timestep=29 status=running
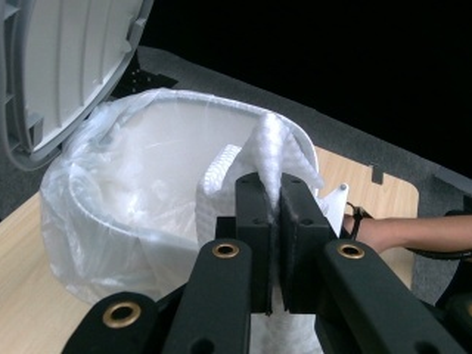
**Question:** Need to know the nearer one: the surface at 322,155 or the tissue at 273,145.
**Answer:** The tissue at 273,145

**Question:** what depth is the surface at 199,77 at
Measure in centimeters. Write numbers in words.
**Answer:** One hundred ninety-four centimetres

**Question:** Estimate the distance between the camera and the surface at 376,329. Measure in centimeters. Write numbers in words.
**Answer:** Five centimetres

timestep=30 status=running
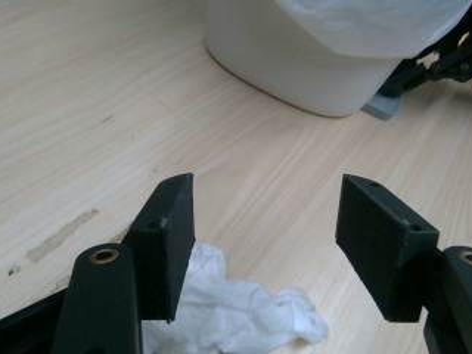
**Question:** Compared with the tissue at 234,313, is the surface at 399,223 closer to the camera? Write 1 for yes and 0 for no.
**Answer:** 1

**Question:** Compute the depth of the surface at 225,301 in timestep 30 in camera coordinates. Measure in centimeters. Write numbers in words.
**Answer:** Seventeen centimetres

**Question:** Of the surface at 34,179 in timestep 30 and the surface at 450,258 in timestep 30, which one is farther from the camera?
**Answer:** The surface at 34,179 in timestep 30

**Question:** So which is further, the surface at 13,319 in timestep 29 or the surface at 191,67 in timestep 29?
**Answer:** The surface at 191,67 in timestep 29

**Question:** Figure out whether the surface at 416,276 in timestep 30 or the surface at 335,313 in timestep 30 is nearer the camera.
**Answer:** The surface at 416,276 in timestep 30

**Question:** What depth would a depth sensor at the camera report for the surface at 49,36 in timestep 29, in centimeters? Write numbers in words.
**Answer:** Eighteen centimetres

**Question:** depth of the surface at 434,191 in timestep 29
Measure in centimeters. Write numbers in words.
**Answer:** One hundred fifty-five centimetres

